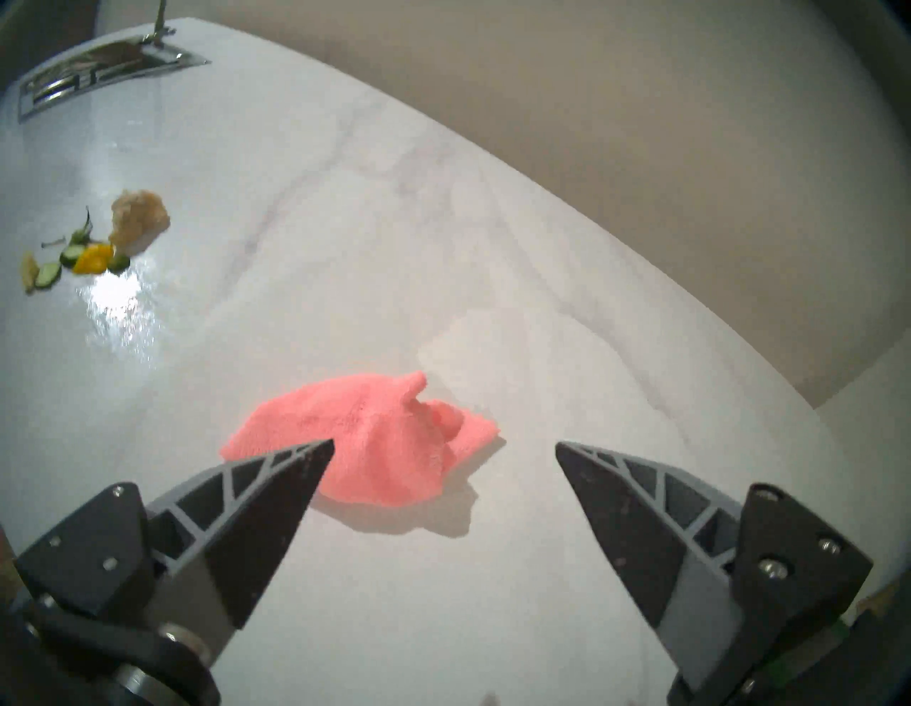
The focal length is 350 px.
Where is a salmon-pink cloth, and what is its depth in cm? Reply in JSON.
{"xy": [400, 444], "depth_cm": 20.8}
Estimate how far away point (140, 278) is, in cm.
25.0
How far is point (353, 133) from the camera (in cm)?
53.8
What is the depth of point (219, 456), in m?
0.201
